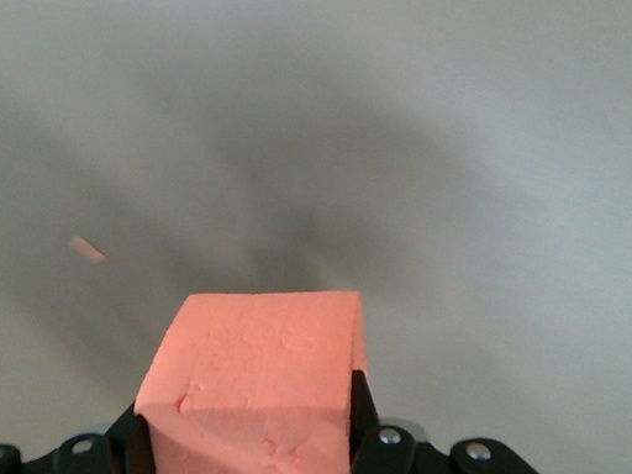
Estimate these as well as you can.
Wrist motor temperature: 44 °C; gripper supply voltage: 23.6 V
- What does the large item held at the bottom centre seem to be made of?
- It seems to be made of foam.
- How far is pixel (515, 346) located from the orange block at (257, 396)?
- approx 183 mm
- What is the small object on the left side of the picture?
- It is a small, pinkish rectangular piece lying on the surface.
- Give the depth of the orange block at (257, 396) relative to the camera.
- About 129 mm.
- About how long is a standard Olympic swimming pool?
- A standard Olympic swimming pool is 50 metres long.
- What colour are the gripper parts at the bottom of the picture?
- Black
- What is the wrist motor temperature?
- 44 °C
